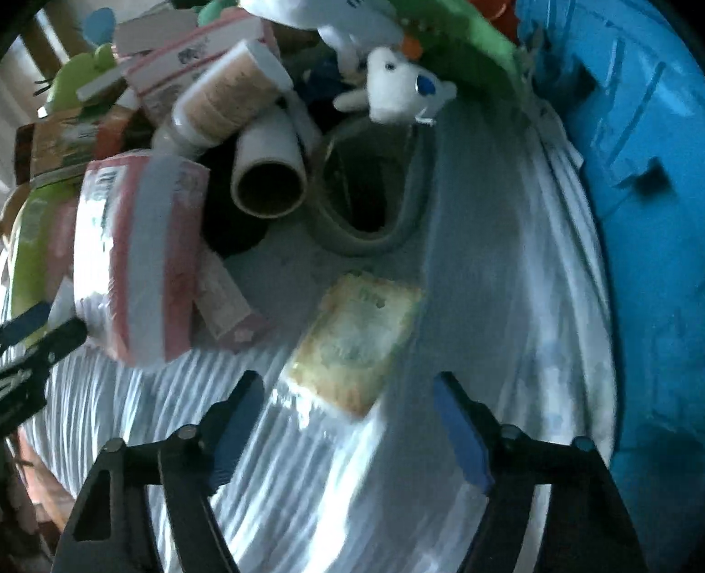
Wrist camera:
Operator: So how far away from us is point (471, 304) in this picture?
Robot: 14.7 cm
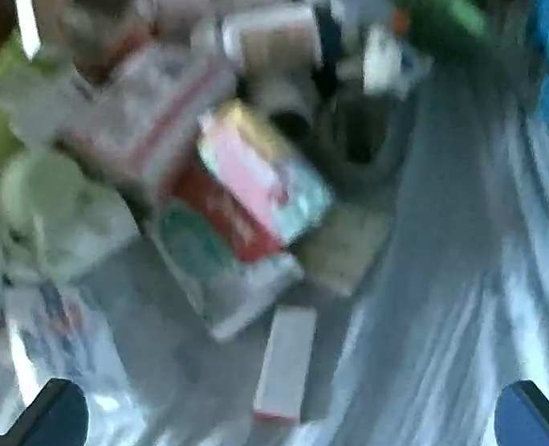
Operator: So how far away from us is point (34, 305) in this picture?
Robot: 28.2 cm
